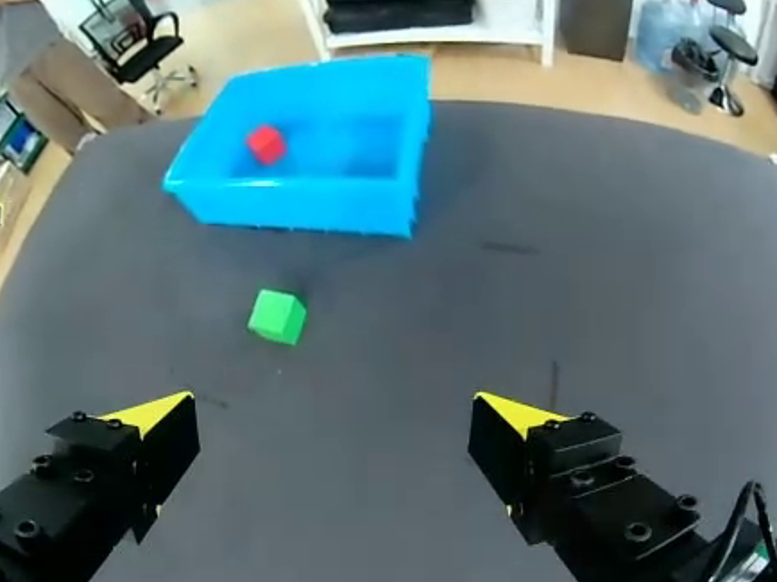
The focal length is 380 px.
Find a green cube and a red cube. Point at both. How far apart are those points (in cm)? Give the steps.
Green cube: pixel (278, 317), depth ~ 27.1 cm
Red cube: pixel (265, 142), depth ~ 36.7 cm
Offset in the image plane ~ 16.8 cm
Depth offset = 36.7 - 27.1 = 9.6 cm
Straight-line distance = sqrt(offset in the image plane**2 + depth offset**2) = sqrt(16.8**2 + 9.6**2) = 19.3 cm
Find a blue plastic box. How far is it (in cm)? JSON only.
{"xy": [353, 119], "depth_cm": 39.0}
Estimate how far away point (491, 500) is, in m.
0.20
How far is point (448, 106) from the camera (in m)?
0.37
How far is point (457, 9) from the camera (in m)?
1.35
